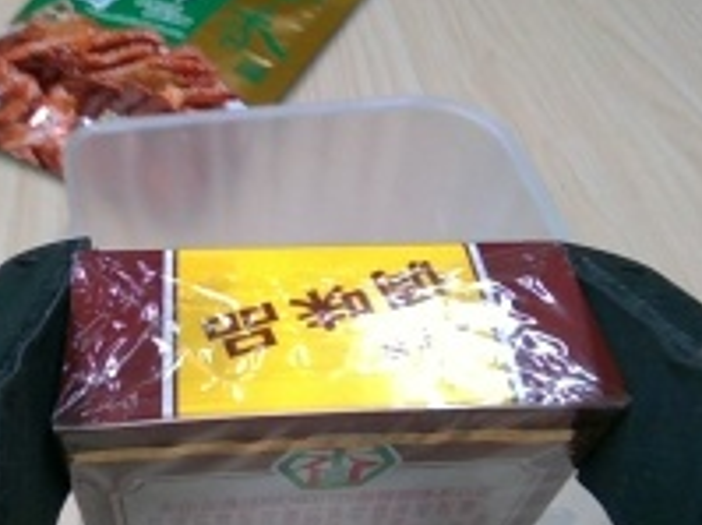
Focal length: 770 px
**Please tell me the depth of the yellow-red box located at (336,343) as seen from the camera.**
0.082 m.

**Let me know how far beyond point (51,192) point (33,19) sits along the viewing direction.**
0.064 m.

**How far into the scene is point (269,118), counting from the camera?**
0.219 m.

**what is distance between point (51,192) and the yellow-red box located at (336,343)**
0.265 m.

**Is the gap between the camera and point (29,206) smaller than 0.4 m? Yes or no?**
Yes.

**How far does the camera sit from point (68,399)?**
0.074 m.

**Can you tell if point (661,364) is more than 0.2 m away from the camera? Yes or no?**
No.

